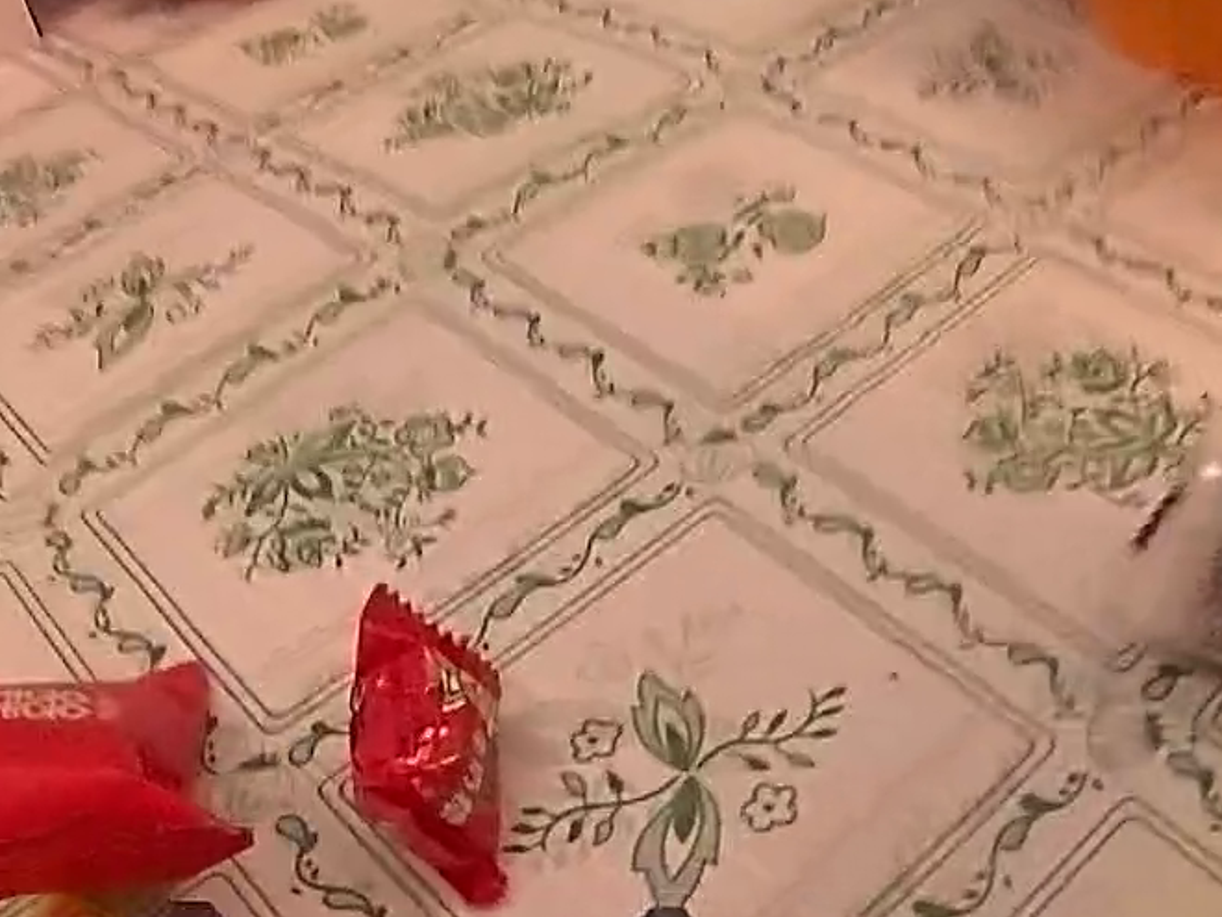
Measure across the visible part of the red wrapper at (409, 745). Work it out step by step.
Real span ≈ 2.0 cm
Opposite edges: (352, 747), (495, 743)
Apparent span = √((495 - 352)² + (747 - 743)²) = 143 px
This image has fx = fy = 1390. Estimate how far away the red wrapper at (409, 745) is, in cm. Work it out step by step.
Depth = focal length × real span / apparent span = 1390 × 2.0 / 143 = 19.4 cm
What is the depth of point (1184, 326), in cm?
24.1
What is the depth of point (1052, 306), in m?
0.251
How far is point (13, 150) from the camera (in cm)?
38.7
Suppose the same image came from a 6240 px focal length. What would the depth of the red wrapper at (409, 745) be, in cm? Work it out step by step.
Depth = focal length × real span / apparent span = 6240 × 2.0 / 143 = 87.3 cm
